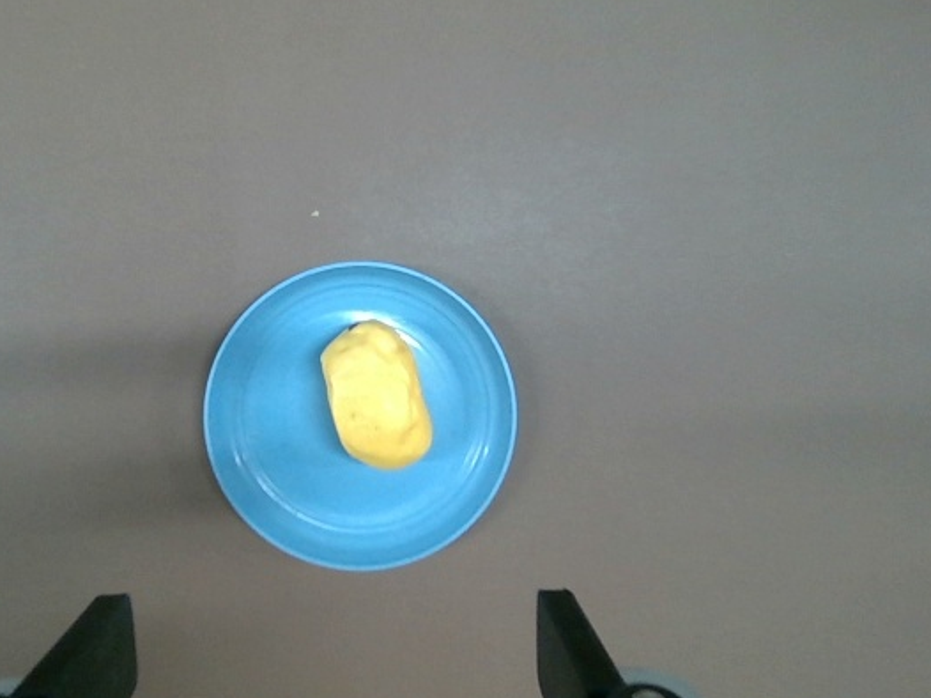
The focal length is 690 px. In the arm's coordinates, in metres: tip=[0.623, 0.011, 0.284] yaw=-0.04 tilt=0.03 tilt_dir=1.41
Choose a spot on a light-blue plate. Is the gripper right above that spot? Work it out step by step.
Light-blue plate: pixel (338, 512)
Spot straight below the gripper: (358, 417)
Offset right in the image ≈ -0.015 m
Offset up in the image ≈ -0.069 m
Image right, in the arm's axes = (cos(yaw), sin(yaw)) = (cos(-0.04), sin(-0.04)) = (0.999, -0.040)
Image up, in the arm's axes = (-sin(yaw), cos(yaw)) = (0.040, 0.999)
Move = offset right * image right + offset up * image up = -0.015 * (0.999, -0.040) + (-0.069) * (0.040, 0.999) = (-0.018, -0.068) m
New position = tip + move = (0.623, 0.011) + (-0.018, -0.068) = (0.605, -0.057) m
Length of the move = sqrt((-0.018)^2 + (-0.068)^2) = 0.070 m
Lined up (within 0.02 m)? 0.070 >= 0.02, so no
